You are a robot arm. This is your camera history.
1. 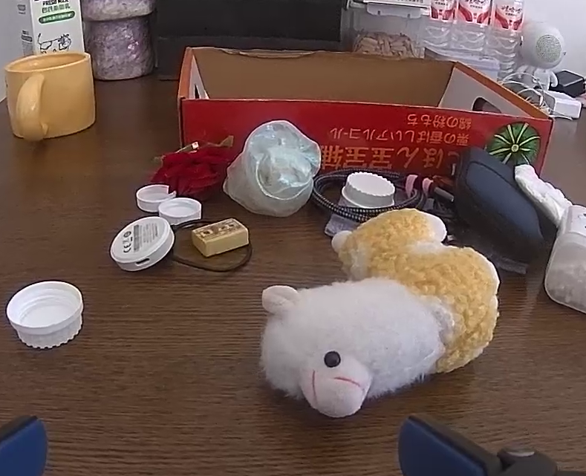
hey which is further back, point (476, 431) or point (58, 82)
point (58, 82)
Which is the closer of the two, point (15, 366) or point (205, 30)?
point (15, 366)
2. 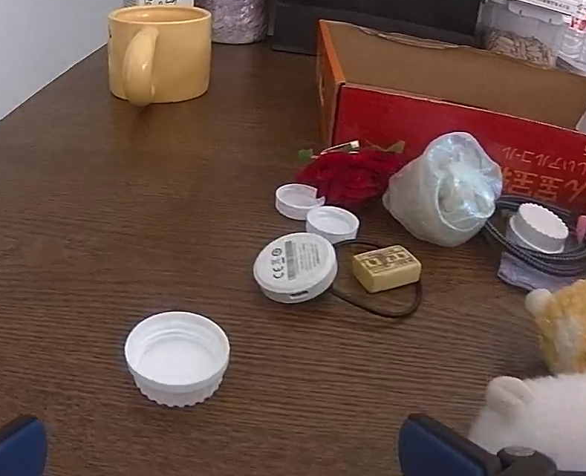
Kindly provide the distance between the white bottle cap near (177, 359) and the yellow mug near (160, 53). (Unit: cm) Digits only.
32.7
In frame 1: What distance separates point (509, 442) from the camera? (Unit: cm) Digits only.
23.2
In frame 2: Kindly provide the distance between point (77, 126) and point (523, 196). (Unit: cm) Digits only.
35.0
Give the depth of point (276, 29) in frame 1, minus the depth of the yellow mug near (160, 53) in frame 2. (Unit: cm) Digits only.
28.6
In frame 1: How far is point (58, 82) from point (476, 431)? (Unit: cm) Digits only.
48.7
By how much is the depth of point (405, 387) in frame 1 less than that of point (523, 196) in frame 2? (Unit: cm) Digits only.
11.8
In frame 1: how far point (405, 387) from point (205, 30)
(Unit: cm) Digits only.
62.0
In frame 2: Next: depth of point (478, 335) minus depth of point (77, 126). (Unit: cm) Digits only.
-15.7
